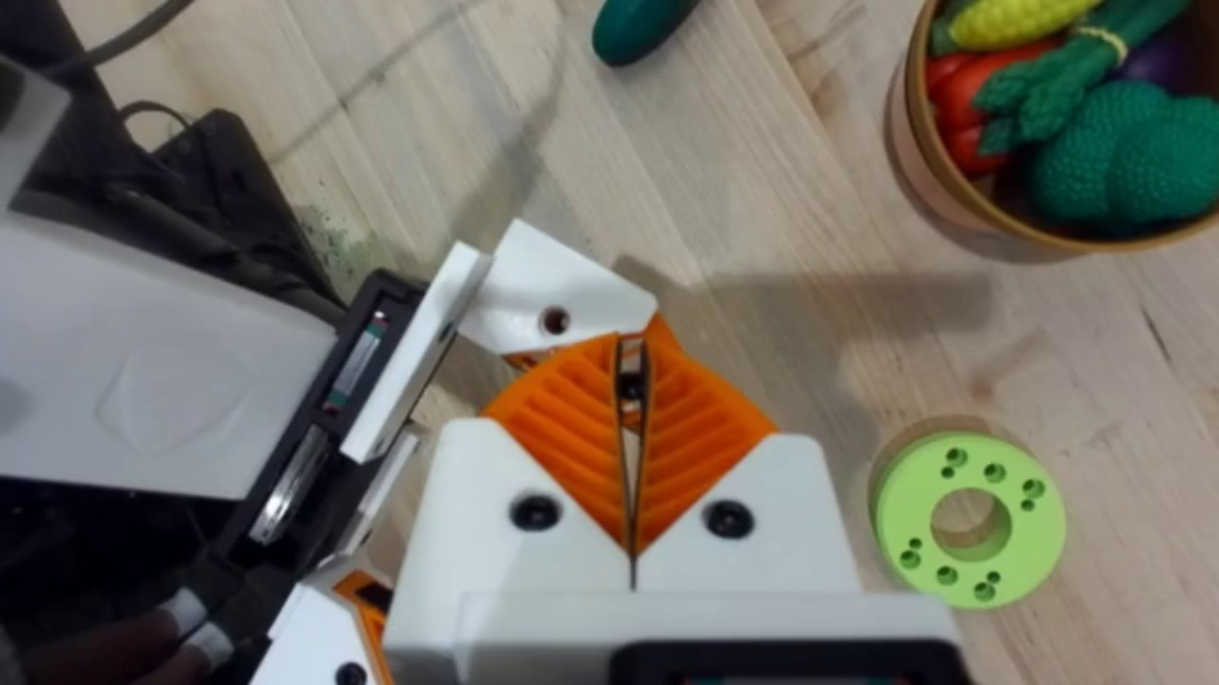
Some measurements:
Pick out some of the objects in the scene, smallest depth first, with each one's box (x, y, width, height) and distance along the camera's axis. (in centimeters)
1. green toy broccoli: [1030, 82, 189, 156], 25.1 cm
2. green toy asparagus: [975, 0, 215, 154], 26.4 cm
3. purple toy eggplant: [1110, 29, 86, 66], 26.9 cm
4. red toy pepper: [928, 40, 131, 137], 28.2 cm
5. wooden bowl: [889, 0, 330, 261], 28.8 cm
6. lime green ring: [872, 432, 195, 177], 34.3 cm

